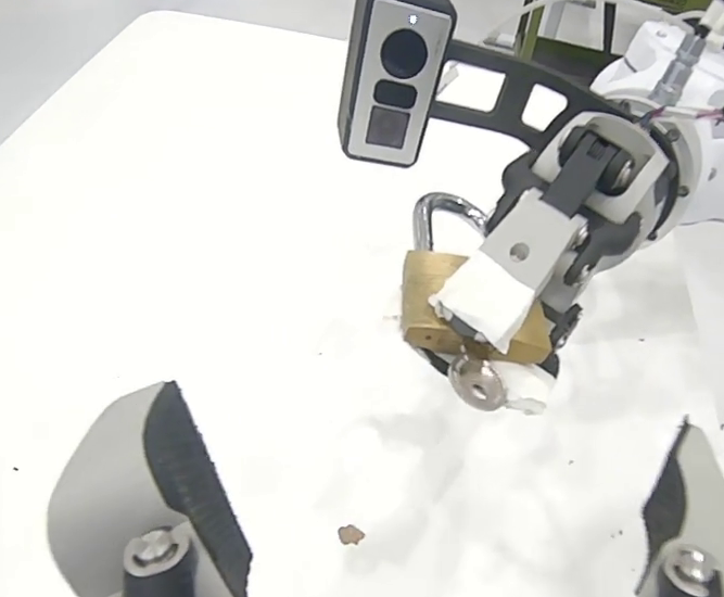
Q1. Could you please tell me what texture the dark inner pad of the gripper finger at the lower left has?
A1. Fine ridges

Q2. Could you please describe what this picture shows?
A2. A robot arm with a camera mounted on it is holding a brass padlock over a white table, with another gripper's two fingers visible at the bottom of the view.

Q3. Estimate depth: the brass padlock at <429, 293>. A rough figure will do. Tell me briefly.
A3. About 154 mm.

